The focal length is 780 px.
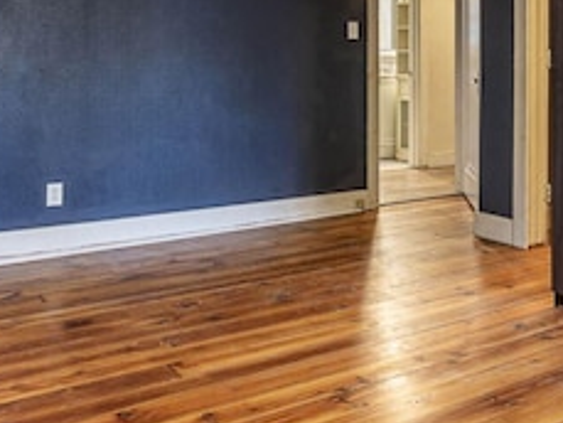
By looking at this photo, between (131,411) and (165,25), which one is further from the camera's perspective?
(165,25)

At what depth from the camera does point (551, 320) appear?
3002 millimetres

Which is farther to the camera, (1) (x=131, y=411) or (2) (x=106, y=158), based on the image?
(2) (x=106, y=158)

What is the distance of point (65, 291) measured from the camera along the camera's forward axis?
11.8ft

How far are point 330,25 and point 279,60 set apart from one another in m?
0.44

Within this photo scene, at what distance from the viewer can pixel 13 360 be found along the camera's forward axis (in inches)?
111

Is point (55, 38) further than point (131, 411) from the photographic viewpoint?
Yes

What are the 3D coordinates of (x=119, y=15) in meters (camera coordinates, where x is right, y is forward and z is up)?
(-0.89, 4.29, 1.09)

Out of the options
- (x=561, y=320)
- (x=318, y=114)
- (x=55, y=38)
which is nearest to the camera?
(x=561, y=320)

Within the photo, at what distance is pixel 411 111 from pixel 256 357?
16.4 ft

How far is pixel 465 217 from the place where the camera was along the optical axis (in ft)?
16.4

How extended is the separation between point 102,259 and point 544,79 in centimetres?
253

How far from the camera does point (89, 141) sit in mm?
4311

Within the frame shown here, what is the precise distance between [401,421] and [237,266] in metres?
1.81

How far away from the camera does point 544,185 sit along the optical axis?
13.9 ft

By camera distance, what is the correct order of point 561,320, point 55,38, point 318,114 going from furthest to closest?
point 318,114
point 55,38
point 561,320

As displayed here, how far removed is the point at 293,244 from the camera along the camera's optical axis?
4.37m

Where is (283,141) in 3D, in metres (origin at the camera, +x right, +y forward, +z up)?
(0.02, 4.91, 0.45)

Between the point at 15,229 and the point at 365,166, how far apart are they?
2223mm

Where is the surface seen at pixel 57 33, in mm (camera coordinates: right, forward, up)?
(-1169, 4134, 950)

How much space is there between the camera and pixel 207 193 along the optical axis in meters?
4.72

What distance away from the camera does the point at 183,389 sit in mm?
2522

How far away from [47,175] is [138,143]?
51cm
